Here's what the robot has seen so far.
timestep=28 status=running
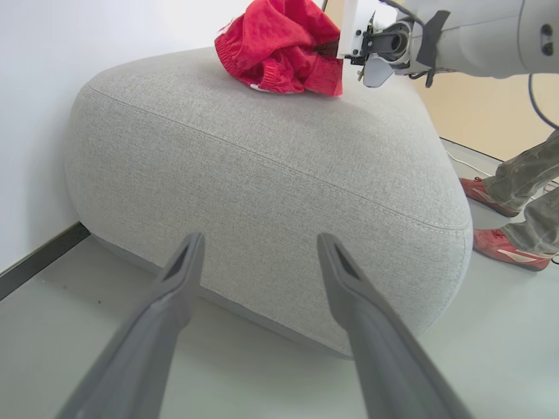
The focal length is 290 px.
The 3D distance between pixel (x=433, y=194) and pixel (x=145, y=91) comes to 35.9 cm.
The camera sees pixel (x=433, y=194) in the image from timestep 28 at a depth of 32.0 cm.
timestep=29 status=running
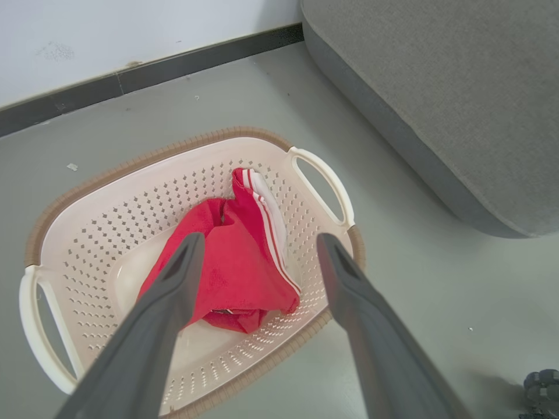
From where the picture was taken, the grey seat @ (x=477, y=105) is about 36.4 cm away.
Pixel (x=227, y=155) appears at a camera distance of 35.8 cm.
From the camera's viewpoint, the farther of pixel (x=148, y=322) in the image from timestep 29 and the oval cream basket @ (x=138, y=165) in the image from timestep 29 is the oval cream basket @ (x=138, y=165) in the image from timestep 29.
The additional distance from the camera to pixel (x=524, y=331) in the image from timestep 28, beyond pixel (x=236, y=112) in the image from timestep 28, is 37.2 cm.
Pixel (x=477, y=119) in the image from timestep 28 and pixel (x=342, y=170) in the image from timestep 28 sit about 175.0 cm from each other.
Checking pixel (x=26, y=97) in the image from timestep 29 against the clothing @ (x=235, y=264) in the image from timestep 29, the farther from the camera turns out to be pixel (x=26, y=97) in the image from timestep 29.
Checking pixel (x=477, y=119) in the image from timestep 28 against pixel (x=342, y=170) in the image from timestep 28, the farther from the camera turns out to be pixel (x=477, y=119) in the image from timestep 28.
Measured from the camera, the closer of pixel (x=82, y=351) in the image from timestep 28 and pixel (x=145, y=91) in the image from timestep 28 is pixel (x=145, y=91) in the image from timestep 28.
